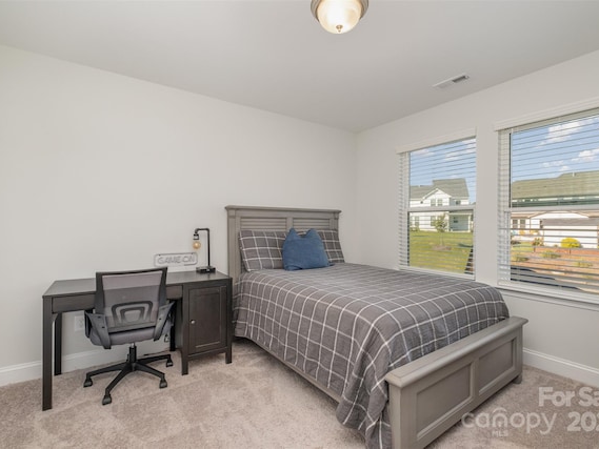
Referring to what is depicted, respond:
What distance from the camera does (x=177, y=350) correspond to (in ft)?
9.64

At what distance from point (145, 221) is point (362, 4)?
7.95 feet

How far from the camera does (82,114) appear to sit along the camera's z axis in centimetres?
264

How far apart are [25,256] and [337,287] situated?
7.81 feet

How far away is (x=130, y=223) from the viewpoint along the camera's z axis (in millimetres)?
2806

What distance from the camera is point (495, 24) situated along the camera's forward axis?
197 cm

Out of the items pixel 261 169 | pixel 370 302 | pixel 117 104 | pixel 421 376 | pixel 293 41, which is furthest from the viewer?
pixel 261 169

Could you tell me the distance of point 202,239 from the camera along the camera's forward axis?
3.15 m

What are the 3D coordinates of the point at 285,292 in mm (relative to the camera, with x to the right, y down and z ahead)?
(-104, 538, 2429)

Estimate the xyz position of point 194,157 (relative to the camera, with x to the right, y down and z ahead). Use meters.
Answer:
(-1.05, -0.67, 3.13)

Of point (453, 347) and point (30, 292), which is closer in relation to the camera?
point (453, 347)

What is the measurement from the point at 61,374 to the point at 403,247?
137 inches

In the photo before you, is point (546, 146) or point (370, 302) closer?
point (370, 302)

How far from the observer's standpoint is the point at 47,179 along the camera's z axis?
251 cm

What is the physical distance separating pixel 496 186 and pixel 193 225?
9.59ft

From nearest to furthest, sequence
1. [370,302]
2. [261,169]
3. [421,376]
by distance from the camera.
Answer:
[421,376]
[370,302]
[261,169]

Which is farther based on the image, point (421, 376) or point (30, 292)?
point (30, 292)

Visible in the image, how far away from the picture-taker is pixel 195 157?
3133 mm

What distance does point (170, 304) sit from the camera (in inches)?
92.8

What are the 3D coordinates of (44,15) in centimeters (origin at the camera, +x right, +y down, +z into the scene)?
(-162, -134, 203)

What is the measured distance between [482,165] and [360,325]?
2169 mm

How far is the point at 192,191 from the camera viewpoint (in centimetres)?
311

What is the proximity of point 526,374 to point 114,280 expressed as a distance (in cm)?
318
